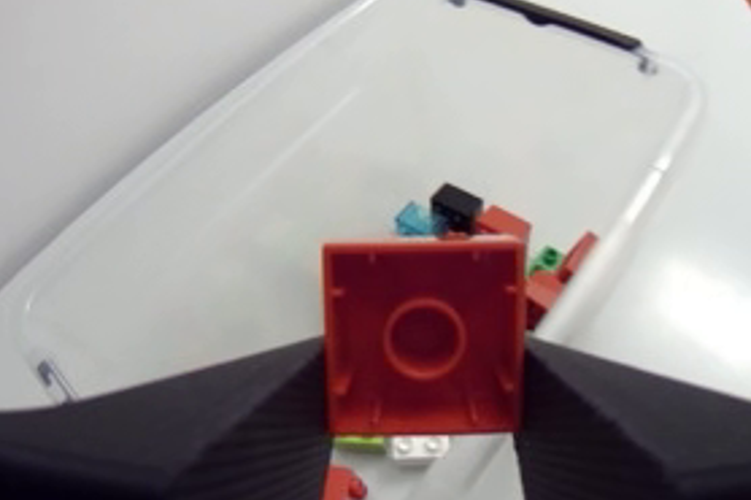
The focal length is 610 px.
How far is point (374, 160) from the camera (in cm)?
36.7
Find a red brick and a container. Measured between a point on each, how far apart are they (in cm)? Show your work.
Red brick: at (425, 333), depth ≈ 9.2 cm
Container: at (260, 177), depth ≈ 30.0 cm
Difference across the image ≈ 8.6 cm
Depth difference = 30.0 - 9.2 = 20.8 cm
Total distance = sqrt(difference across the image^2 + depth difference^2) = sqrt(8.6^2 + 20.8^2) = 22.5 cm
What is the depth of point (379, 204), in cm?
38.7
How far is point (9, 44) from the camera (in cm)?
38.2
